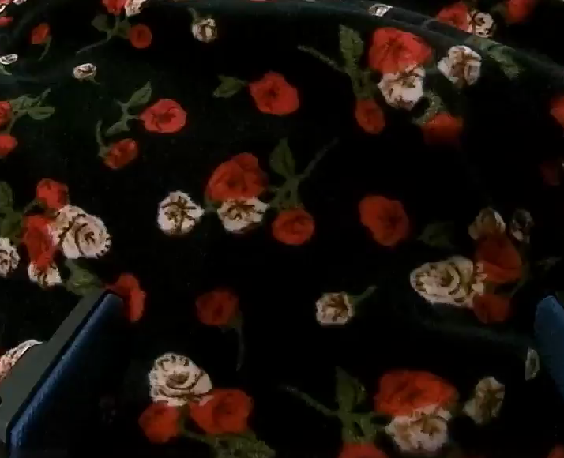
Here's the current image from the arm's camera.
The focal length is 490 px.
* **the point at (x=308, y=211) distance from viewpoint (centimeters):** 12.0
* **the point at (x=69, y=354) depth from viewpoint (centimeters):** 8.5
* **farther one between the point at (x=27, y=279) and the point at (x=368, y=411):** point at (x=27, y=279)
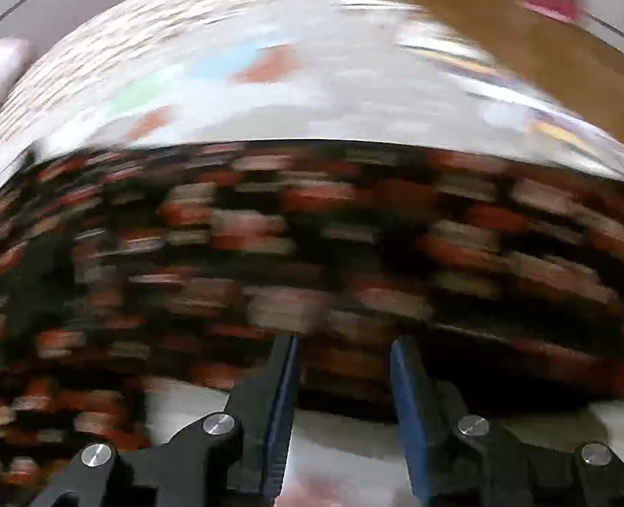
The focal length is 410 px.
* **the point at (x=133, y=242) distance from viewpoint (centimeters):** 24.1
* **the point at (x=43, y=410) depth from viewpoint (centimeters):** 19.7
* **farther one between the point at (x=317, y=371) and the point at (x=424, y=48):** point at (x=424, y=48)
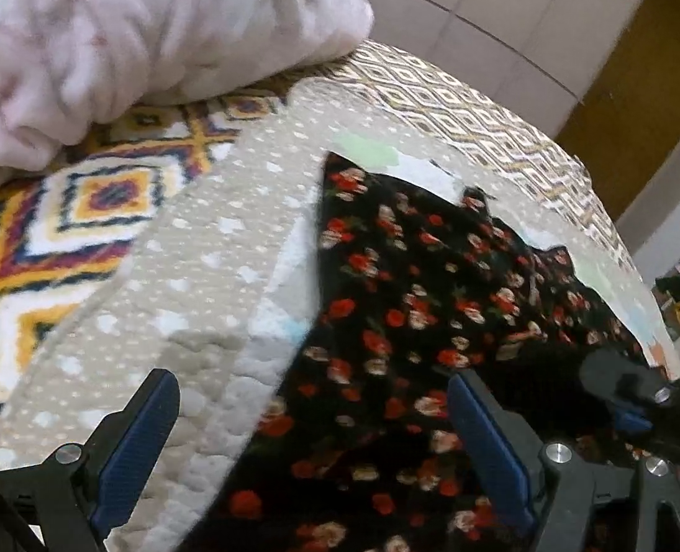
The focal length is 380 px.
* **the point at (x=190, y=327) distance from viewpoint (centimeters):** 20.3
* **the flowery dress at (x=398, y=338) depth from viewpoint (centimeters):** 24.3
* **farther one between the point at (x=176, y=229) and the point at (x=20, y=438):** point at (x=176, y=229)
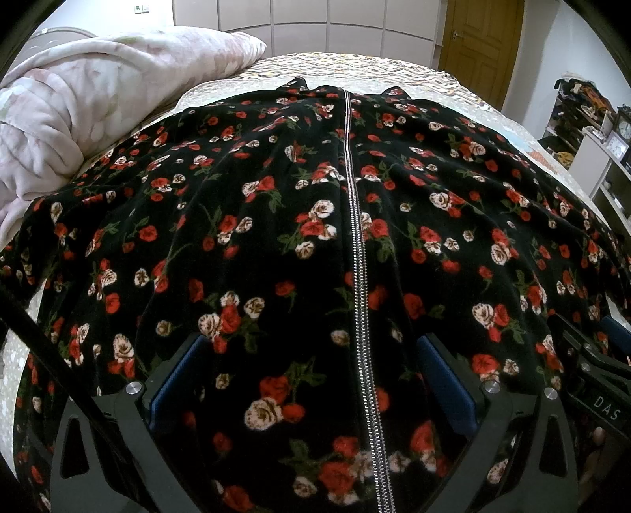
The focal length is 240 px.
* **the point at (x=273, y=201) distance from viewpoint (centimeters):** 14.7
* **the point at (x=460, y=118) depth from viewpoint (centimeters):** 22.8
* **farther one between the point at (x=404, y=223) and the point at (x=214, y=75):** point at (x=214, y=75)
